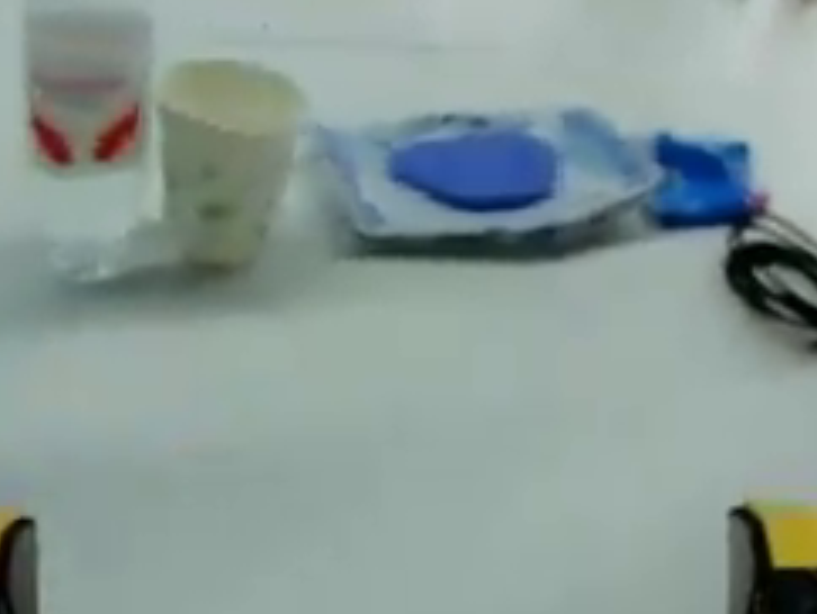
Operator: Suppose the white paper cup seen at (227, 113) gets nudged to the left in the picture; would it end up more centred?
(A) no
(B) yes
Robot: (A)
Operator: To slide the blue disc away from the white paper cup, which way do I push it, left or right, from the camera's view?
(A) right
(B) left
Robot: (A)
